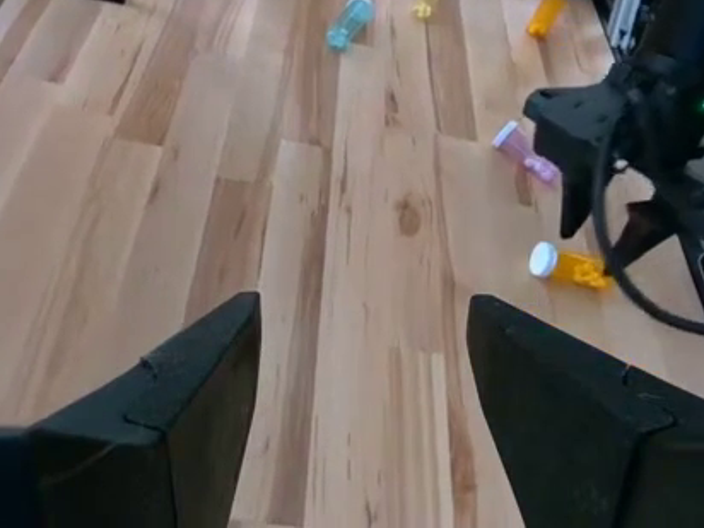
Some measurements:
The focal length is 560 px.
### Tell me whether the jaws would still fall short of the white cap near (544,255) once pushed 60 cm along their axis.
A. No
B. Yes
A

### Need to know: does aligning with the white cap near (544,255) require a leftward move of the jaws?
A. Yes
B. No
B

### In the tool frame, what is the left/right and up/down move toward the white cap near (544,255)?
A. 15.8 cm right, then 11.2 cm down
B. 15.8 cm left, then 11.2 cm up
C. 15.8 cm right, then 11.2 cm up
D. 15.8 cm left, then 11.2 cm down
A

